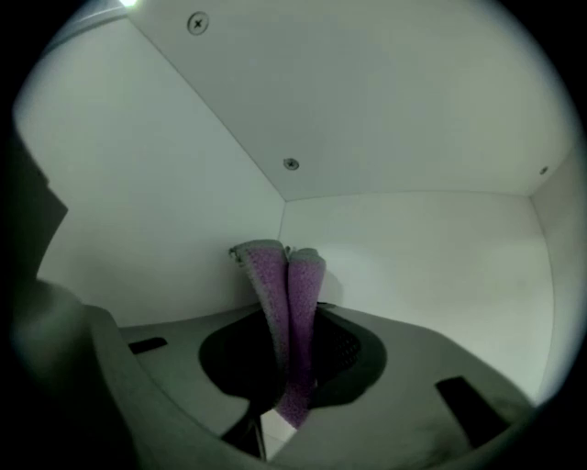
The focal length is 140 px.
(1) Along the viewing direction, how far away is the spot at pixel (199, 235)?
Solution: 8.1 cm.
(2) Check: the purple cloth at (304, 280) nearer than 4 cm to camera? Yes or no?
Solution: no
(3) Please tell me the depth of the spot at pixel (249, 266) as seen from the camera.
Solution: It's roughly 7.8 cm from the lens.
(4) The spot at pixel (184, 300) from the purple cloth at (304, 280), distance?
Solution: Roughly 7.7 cm.
